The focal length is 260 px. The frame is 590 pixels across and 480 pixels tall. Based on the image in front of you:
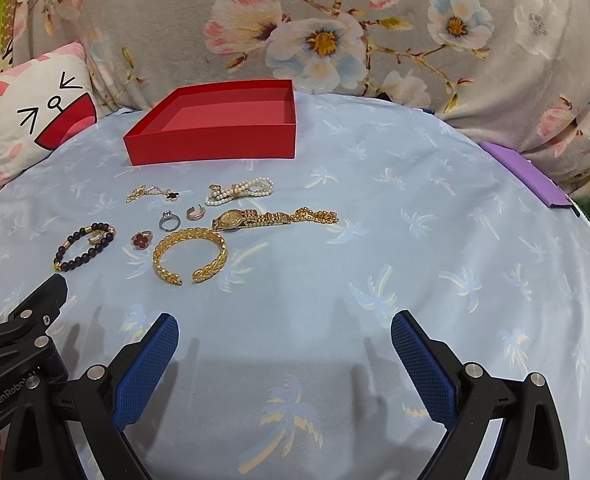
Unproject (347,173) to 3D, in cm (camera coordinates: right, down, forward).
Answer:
(6.5, -8.2, 31.4)

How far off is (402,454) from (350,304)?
10.3cm

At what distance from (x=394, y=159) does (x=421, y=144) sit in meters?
0.106

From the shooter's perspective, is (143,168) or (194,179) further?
(143,168)

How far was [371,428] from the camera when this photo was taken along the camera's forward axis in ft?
0.354

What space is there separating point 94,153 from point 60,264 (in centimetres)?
32.0

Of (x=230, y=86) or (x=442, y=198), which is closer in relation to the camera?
(x=442, y=198)

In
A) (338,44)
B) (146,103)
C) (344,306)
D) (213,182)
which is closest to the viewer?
(344,306)

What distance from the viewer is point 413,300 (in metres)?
0.173

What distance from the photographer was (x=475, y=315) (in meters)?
0.161

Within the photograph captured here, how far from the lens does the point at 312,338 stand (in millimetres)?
151

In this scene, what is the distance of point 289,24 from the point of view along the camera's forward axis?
42.3cm

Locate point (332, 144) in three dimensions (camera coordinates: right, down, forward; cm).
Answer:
(5.6, -14.2, 37.3)

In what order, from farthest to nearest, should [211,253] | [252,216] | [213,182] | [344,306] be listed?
1. [213,182]
2. [252,216]
3. [211,253]
4. [344,306]

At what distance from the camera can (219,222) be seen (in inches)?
8.76

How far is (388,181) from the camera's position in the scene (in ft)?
0.996

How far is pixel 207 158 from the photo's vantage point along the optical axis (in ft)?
1.080

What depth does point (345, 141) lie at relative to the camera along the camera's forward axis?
1.254ft

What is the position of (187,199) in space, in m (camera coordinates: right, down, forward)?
(-0.113, -0.043, 0.258)

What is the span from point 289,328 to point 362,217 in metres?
0.135

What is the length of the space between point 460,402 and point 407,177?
305 millimetres

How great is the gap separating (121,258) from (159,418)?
139 mm

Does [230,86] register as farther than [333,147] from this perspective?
Yes
